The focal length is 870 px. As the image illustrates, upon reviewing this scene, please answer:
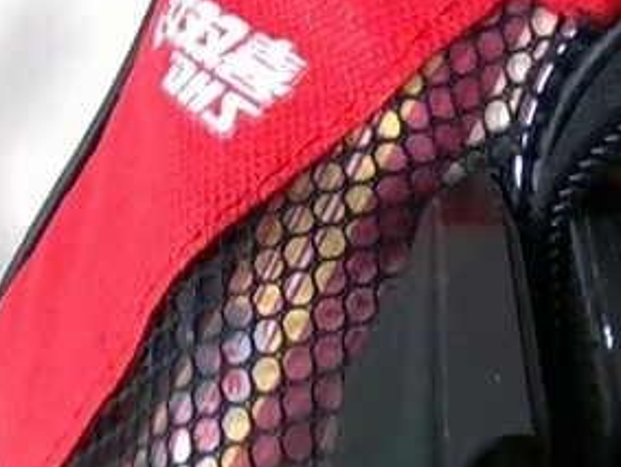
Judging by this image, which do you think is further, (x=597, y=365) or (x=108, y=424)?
(x=108, y=424)

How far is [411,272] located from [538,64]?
0.026 metres

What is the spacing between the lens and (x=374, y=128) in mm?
98

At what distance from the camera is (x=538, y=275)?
0.081 m

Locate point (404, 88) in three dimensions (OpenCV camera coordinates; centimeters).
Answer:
(1.1, -1.6, 9.6)

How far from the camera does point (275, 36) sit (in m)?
0.110

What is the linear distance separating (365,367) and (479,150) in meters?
0.029

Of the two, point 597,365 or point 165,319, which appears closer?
point 597,365

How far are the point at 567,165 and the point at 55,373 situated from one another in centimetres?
9.4

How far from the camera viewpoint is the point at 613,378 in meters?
0.064

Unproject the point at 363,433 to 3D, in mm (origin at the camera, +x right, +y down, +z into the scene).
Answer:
(4, 15, 67)

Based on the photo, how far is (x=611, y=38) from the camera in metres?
0.075

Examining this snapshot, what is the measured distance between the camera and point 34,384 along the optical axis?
148mm

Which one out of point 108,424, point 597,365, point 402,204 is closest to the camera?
point 597,365

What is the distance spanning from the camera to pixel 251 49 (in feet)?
0.371

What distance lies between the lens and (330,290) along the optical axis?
10.3 cm

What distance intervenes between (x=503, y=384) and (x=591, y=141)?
0.025 meters
